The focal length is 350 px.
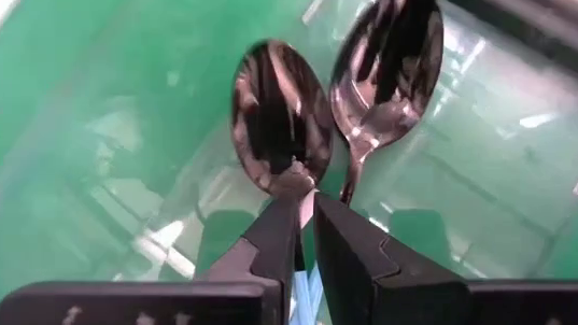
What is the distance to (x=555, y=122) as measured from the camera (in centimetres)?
15.5

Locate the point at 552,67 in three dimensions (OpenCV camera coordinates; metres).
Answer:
(0.116, -0.042, 0.155)

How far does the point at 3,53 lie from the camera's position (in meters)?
0.176

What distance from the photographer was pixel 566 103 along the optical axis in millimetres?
155

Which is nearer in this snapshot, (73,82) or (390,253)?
(390,253)

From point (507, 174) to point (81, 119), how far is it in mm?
202

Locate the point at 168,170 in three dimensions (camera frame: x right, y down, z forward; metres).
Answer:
(-0.058, 0.004, 0.166)

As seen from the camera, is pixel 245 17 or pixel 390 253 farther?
pixel 245 17

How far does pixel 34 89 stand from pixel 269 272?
0.180 metres

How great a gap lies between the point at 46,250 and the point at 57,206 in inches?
0.85

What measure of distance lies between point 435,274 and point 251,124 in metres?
0.089

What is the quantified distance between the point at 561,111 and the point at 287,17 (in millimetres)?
130

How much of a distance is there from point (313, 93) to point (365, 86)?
0.020 meters

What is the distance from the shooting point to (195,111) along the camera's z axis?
167mm

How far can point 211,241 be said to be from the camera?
161 millimetres

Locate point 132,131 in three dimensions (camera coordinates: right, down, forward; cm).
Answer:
(-7.7, -1.5, 16.8)

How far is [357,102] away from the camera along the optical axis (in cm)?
13.5

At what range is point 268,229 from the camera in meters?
0.078

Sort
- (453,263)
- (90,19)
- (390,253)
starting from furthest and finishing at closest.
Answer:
(90,19)
(453,263)
(390,253)

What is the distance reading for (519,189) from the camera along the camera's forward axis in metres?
0.154

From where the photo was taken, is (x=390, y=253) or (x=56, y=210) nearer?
(x=390, y=253)

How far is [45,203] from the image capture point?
16.8cm

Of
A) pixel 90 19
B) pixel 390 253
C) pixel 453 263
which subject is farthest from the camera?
pixel 90 19
